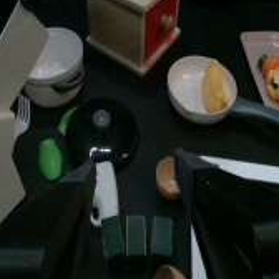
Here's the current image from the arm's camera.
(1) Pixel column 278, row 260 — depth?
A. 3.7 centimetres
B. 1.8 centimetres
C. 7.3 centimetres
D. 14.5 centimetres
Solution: C. 7.3 centimetres
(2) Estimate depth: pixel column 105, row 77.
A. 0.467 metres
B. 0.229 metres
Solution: A. 0.467 metres
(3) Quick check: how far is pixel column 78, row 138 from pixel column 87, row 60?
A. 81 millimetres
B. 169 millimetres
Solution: B. 169 millimetres
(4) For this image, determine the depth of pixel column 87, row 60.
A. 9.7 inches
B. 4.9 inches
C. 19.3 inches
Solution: C. 19.3 inches
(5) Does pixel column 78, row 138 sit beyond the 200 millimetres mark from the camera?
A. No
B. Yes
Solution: B. Yes
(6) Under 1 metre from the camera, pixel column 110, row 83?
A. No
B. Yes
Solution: B. Yes
